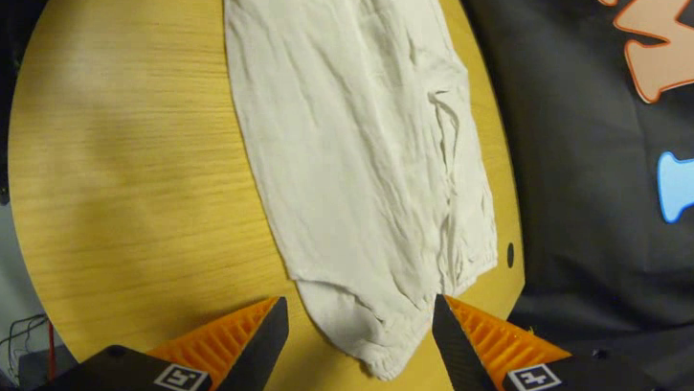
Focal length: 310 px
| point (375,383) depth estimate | 8.6 inches |
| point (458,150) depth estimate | 14.8 inches |
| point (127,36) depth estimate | 4.2 inches |
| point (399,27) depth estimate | 9.4 inches |
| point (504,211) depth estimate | 22.0 inches |
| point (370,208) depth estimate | 8.6 inches |
